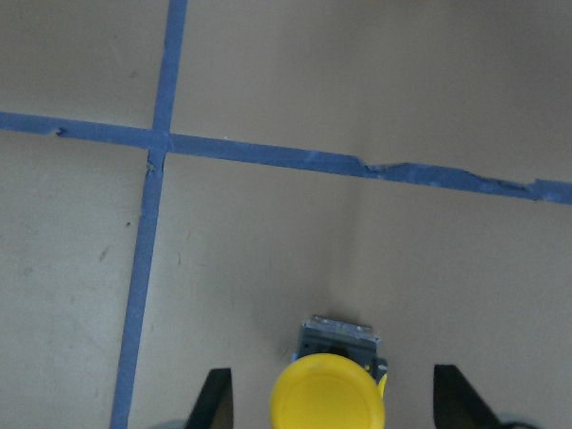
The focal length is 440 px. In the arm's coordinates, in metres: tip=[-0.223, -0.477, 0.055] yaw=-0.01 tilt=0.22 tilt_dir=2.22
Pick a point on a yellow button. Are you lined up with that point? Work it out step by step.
Yellow button: at (327, 410)
Spot straight below the gripper: (331, 385)
Error right in the picture ≈ -0.001 m
Error up in the picture ≈ -0.004 m
Picture right, in the arm's axes = (cos(yaw), sin(yaw)) = (cos(-0.01), sin(-0.01)) = (1.000, -0.010)
Picture up, in the arm's axes = (-sin(yaw), cos(yaw)) = (0.010, 1.000)
Move = error right × picture right + error up × picture up = -0.001 × (1.000, -0.010) + (-0.004) × (0.010, 1.000) = (-0.001, -0.004) m
New position = tip + move = (-0.223, -0.477) + (-0.001, -0.004) = (-0.224, -0.481) m
Length of the move = √((-0.001)² + (-0.004)²) = 0.004 m
Lined up (within 0.02 m)? 0.004 < 0.02, so yes
